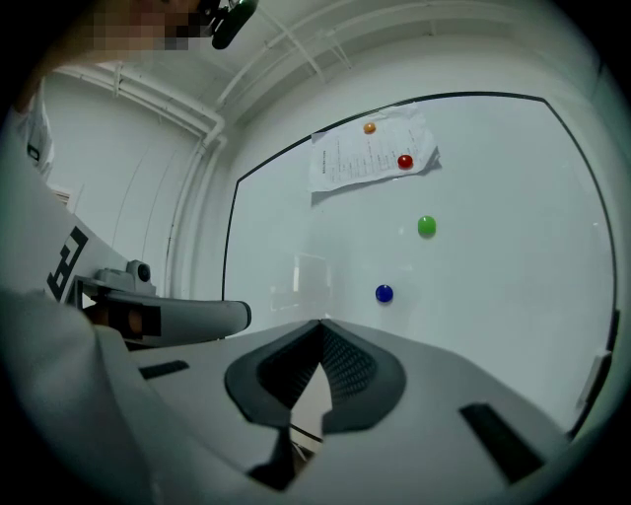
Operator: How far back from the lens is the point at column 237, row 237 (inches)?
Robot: Around 21 in.
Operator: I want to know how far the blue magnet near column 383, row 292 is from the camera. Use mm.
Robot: The depth is 233 mm.
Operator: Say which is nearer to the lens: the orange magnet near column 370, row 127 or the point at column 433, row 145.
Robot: The point at column 433, row 145 is the nearer one.
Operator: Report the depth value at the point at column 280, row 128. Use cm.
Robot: The depth is 120 cm.
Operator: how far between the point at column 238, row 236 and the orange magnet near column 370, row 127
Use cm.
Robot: Best guess: 55 cm.
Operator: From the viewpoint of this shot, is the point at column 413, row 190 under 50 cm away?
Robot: Yes
